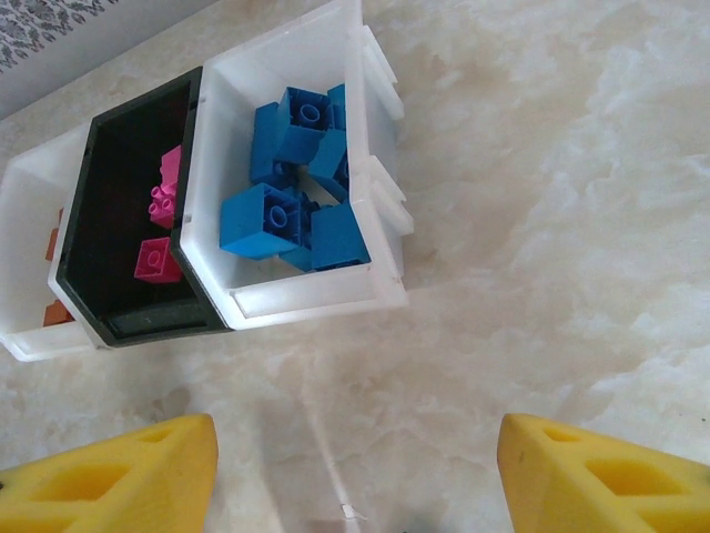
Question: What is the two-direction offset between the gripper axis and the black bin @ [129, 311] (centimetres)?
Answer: 16.2 cm left / 9.0 cm down.

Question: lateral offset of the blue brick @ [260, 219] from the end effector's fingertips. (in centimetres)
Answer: 5.4 cm left.

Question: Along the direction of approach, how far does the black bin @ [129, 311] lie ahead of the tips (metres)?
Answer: About 0.201 m.

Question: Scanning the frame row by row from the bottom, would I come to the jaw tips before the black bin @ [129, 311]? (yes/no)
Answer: Yes.

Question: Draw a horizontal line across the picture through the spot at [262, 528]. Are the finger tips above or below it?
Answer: Above.

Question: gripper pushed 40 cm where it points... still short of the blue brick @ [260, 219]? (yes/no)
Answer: No.

